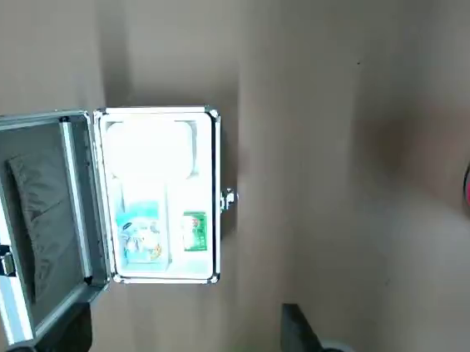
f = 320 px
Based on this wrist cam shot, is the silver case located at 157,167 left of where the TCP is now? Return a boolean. True
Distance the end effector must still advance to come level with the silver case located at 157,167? Approximately 29 centimeters
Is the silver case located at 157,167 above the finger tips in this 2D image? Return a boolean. True
